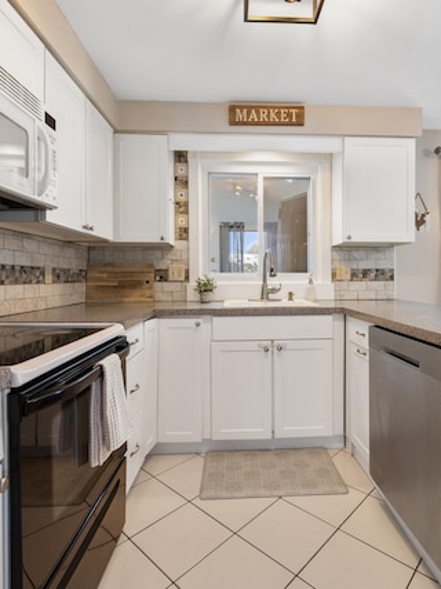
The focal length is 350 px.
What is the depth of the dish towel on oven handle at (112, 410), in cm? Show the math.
Endpoints: (107, 356), (107, 459)
Real size ≈ 33.9 cm
Size in the image = 459 − 356 = 103 px
Distance from the camera = focal length × real size ÷ size in the image = 350 × 33.9 ÷ 103 = 115.2 cm
